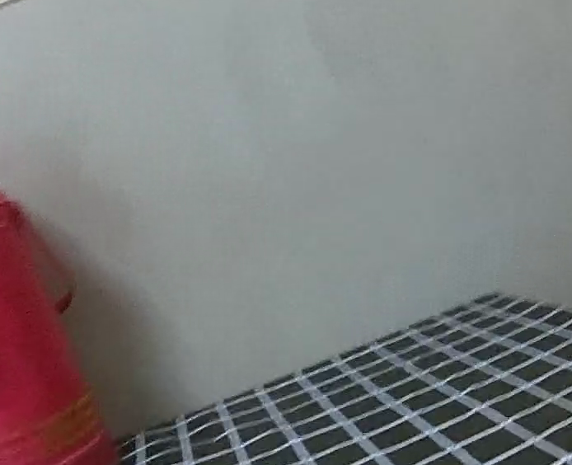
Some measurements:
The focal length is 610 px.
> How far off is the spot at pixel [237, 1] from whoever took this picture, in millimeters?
~702 mm
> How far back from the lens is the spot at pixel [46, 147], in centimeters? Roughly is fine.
~65 cm
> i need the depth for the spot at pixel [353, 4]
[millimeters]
~733 mm
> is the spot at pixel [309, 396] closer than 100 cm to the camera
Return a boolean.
true
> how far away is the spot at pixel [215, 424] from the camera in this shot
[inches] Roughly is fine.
~23 in
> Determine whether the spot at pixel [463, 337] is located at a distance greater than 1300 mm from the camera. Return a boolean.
false
